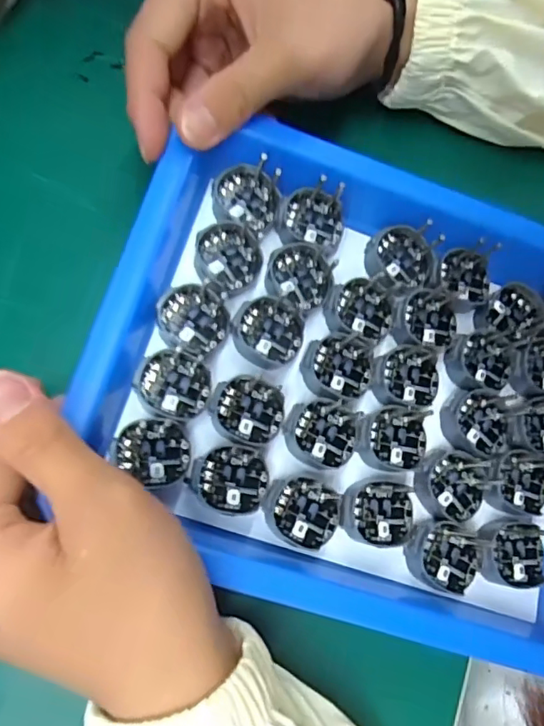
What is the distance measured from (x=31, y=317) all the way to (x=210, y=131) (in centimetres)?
10.6

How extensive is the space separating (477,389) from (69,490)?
0.17 meters

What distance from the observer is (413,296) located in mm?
240

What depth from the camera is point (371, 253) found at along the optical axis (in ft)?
0.80

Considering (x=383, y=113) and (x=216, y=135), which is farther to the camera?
(x=383, y=113)

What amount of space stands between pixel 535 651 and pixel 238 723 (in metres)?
0.12

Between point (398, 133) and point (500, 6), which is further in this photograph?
point (398, 133)

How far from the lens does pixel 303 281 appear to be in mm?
235

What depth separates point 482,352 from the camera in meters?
0.24

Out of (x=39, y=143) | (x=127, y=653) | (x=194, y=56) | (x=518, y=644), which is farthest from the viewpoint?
(x=39, y=143)

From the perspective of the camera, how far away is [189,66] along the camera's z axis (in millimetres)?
234

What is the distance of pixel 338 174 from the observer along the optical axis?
9.20 inches

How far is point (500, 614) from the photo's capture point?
225 millimetres

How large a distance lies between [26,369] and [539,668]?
0.737 feet

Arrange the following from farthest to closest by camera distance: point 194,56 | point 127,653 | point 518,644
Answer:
point 194,56, point 518,644, point 127,653

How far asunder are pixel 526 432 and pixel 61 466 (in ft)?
0.61

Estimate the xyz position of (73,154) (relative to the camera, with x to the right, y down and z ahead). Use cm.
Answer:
(-9.0, -9.5, 25.5)

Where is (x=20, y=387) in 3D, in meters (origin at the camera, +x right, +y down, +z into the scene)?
(-0.074, 0.007, 0.164)

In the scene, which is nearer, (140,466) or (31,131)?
(140,466)

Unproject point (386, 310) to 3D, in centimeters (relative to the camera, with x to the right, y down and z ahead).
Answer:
(4.8, -2.2, 23.6)

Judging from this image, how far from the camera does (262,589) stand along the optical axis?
7.38 inches

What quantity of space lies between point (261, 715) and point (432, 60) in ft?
0.83

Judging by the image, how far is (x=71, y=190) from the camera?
0.25 metres
